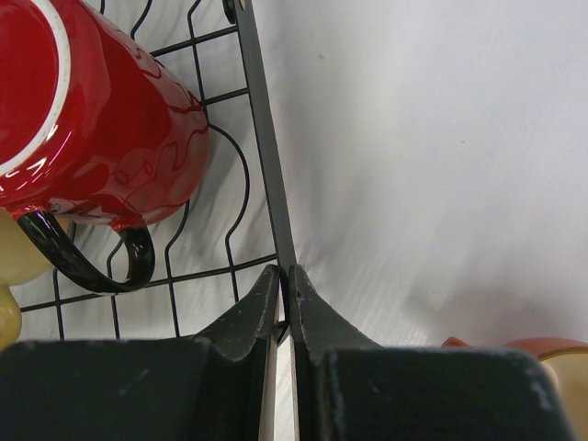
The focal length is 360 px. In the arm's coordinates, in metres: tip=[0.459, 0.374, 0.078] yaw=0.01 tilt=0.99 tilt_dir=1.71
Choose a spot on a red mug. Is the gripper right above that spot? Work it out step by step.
Red mug: at (105, 144)
Where the gripper would land: (304, 269)
Offset right in the image ≈ -0.054 m
Offset up in the image ≈ 0.043 m
Image right, in the arm's axes = (cos(yaw), sin(yaw)) = (cos(0.01), sin(0.01)) = (1.000, 0.010)
Image up, in the arm's axes = (-sin(yaw), cos(yaw)) = (-0.010, 1.000)
Move = offset right × image right + offset up × image up = -0.054 × (1.000, 0.010) + 0.043 × (-0.010, 1.000) = (-0.054, 0.042) m
New position = tip + move = (0.459, 0.374) + (-0.054, 0.042) = (0.405, 0.416) m
Distance to move = √((-0.054)² + 0.042²) = 0.068 m
Lined up (within 0.02 m)? 0.068 ≥ 0.02, so no
